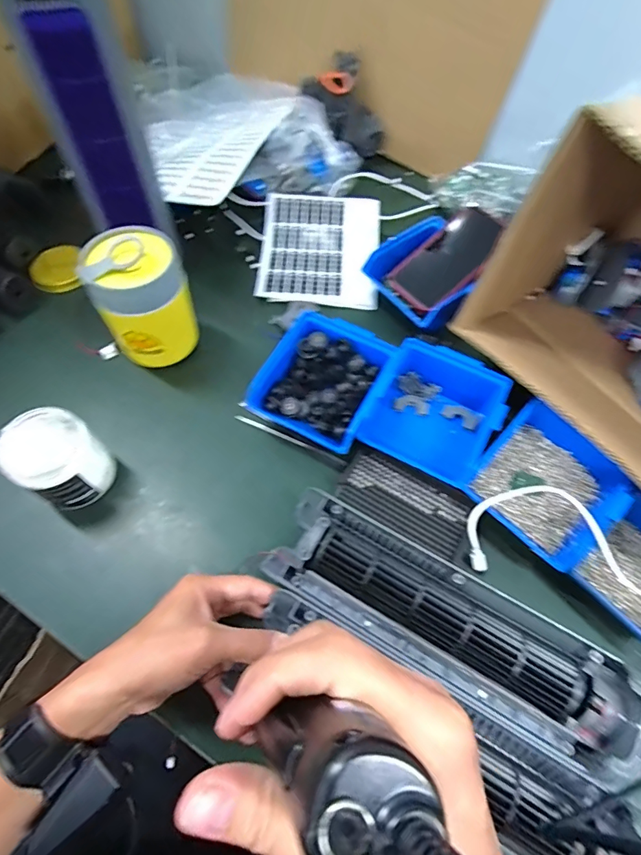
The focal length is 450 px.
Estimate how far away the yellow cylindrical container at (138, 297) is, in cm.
49.4
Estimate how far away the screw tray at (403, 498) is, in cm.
45.1
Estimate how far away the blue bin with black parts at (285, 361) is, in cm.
48.7
